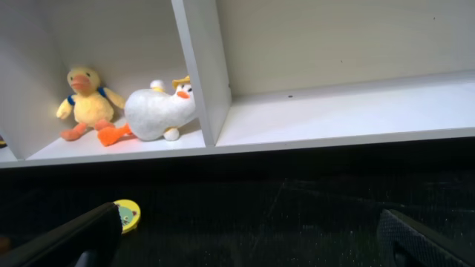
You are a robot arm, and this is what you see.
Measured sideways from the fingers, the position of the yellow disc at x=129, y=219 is 1.6 in to the left.
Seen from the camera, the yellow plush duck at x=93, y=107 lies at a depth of 16.8 in.
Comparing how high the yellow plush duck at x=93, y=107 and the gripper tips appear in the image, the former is higher.
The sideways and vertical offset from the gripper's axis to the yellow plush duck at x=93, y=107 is 10.2 in to the left and 3.3 in down.
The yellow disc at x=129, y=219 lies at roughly 3.7 in from the camera.
